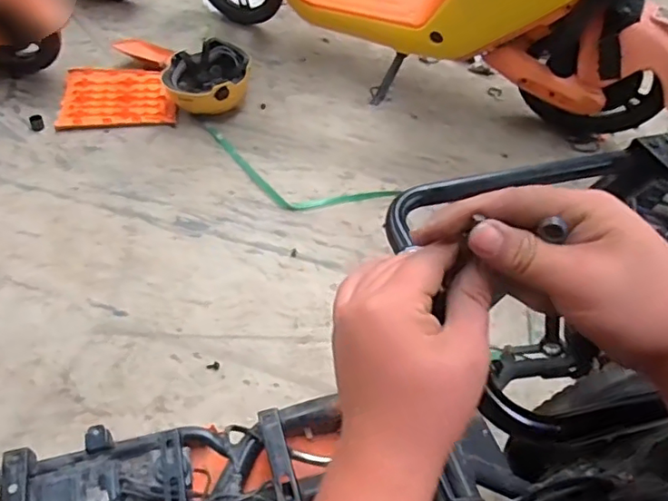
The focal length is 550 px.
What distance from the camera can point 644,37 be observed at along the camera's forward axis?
4.562 ft

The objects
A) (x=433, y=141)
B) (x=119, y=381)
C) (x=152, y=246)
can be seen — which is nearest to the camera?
(x=119, y=381)

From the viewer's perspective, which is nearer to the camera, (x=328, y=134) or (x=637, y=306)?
(x=637, y=306)

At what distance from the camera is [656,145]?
1.610 feet

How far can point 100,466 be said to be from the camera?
0.614m

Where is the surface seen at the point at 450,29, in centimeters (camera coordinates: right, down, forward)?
(30.6, -59.3, 151.8)

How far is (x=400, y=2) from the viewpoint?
157.3 centimetres

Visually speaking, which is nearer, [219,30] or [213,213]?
[213,213]

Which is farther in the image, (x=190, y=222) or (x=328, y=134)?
(x=328, y=134)

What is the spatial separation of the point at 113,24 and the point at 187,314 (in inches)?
50.96

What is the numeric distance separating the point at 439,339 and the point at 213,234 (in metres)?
1.024

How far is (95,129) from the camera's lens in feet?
4.695

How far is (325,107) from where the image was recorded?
1562 mm

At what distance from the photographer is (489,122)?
1706 millimetres

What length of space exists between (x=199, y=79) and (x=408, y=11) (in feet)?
2.036

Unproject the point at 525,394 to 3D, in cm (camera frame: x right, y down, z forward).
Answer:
(33.9, 25.8, 105.3)

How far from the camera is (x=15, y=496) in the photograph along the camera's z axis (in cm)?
57.5

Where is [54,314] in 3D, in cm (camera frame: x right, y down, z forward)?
(-56.8, 13.1, 106.0)

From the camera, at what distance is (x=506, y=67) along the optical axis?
1.535 metres

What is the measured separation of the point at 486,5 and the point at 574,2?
19.3 centimetres

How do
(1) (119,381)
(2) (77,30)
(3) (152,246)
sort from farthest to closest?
(2) (77,30) > (3) (152,246) > (1) (119,381)

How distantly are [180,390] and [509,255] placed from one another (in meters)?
0.798

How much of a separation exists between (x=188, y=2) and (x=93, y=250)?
4.339 ft
